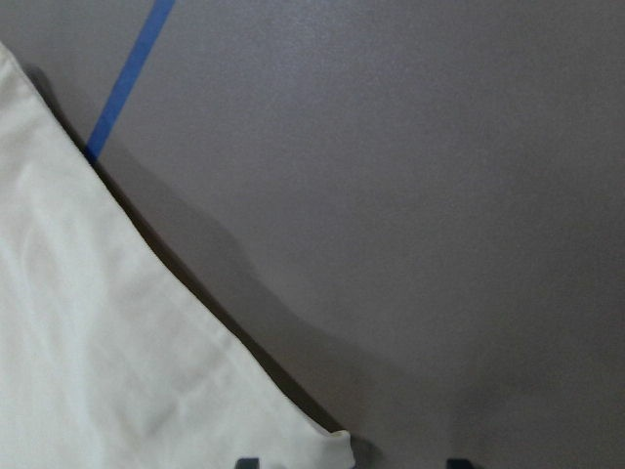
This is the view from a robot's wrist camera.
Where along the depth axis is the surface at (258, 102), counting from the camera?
181 mm
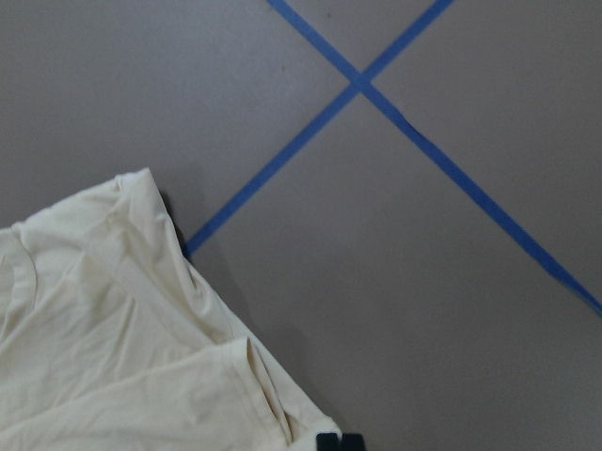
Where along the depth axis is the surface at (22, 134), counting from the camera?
363 mm
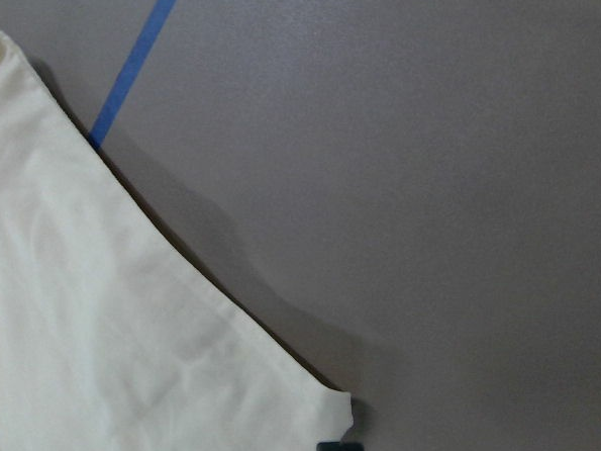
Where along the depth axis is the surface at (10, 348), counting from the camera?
252 mm
